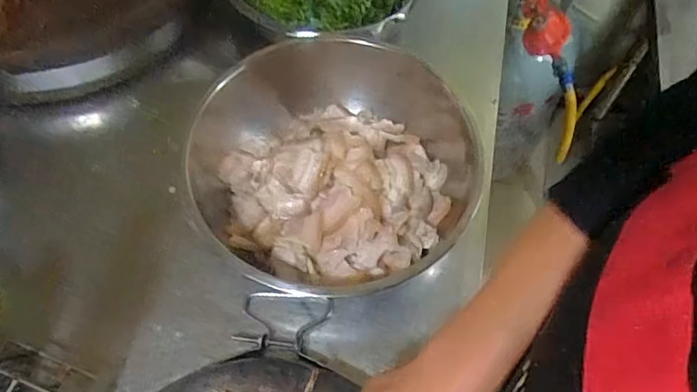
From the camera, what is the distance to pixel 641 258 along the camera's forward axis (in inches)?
8.08

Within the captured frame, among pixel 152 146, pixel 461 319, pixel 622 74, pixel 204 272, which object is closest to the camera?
pixel 461 319

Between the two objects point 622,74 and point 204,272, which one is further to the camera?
point 622,74

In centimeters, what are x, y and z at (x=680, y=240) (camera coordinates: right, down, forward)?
(11.7, 1.6, 19.6)

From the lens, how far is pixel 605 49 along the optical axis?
127.0 cm

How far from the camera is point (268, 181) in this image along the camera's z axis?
22.23 inches

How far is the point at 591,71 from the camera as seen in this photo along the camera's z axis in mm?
1331

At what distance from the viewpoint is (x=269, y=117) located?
2.115ft

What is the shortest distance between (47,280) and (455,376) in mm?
443

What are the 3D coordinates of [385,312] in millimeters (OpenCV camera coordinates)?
(37, 116, 557)

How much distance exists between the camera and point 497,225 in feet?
4.90

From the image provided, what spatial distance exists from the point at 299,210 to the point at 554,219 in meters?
0.27

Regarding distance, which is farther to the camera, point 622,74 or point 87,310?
point 622,74

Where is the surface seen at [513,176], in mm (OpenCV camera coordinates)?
(419, -50, 1416)

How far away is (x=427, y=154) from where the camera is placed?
618mm

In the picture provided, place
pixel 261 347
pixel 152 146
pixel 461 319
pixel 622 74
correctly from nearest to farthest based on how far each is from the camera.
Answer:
pixel 461 319, pixel 261 347, pixel 152 146, pixel 622 74

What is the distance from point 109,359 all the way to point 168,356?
5.7cm

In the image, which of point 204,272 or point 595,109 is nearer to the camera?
point 204,272

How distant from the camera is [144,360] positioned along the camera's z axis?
0.54 m

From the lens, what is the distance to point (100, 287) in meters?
0.58

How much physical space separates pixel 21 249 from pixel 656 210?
615 millimetres

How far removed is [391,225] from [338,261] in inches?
2.49

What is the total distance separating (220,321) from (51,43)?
1.365 feet
